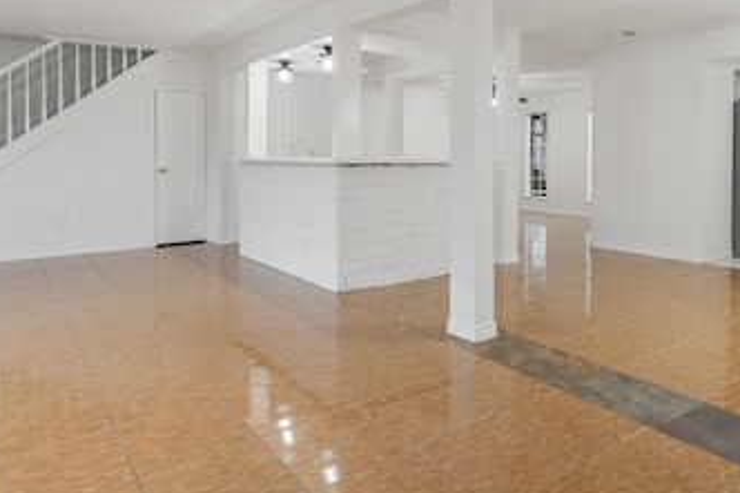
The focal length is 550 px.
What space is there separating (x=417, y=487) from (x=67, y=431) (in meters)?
1.66

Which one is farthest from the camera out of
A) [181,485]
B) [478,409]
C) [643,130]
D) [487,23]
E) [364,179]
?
[643,130]

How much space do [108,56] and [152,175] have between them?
67.6 inches

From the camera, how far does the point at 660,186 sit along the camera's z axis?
22.0 feet

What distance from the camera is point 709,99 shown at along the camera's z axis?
243 inches

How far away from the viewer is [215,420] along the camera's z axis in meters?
2.87

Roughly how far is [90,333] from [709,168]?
21.7 feet

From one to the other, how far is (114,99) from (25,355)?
4.58 m

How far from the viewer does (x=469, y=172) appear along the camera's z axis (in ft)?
12.2

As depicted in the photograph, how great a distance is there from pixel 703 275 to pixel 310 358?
4408 mm

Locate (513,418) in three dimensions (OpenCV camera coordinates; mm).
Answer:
(709, 800, 2786)

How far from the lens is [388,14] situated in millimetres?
4281

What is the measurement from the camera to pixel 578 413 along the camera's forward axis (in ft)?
9.20

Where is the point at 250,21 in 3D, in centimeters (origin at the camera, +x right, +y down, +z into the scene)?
(-130, -252, 591)

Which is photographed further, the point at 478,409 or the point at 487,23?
the point at 487,23

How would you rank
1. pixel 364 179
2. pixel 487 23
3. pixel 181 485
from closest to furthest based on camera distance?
pixel 181 485 < pixel 487 23 < pixel 364 179

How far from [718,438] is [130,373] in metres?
3.09

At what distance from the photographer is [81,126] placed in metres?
7.16

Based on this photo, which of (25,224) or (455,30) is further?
(25,224)

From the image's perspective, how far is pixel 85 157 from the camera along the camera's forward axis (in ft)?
23.7

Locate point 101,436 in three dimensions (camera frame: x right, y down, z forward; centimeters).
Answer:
(-120, 82, 276)

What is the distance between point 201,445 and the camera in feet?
8.68

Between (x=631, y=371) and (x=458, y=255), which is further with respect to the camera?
(x=458, y=255)
